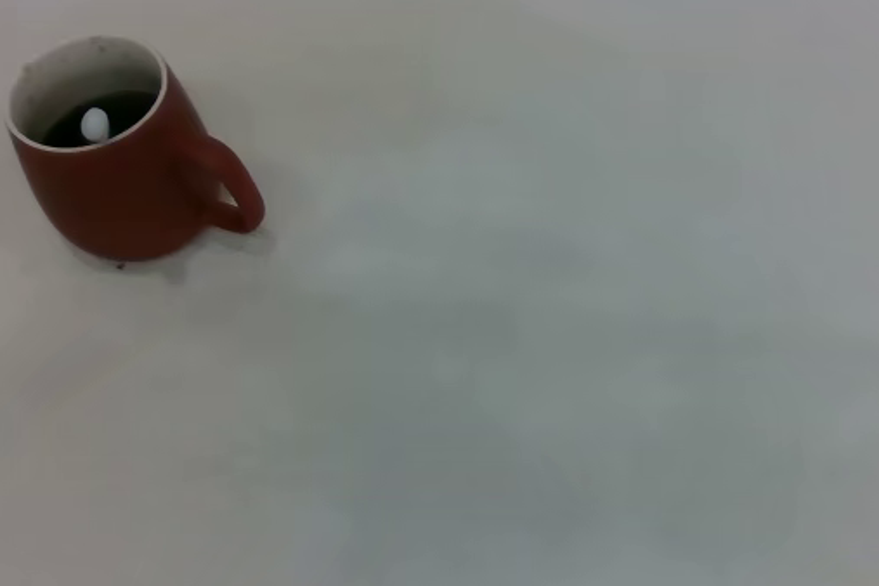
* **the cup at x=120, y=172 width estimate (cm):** 9.8
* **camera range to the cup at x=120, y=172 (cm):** 52.2
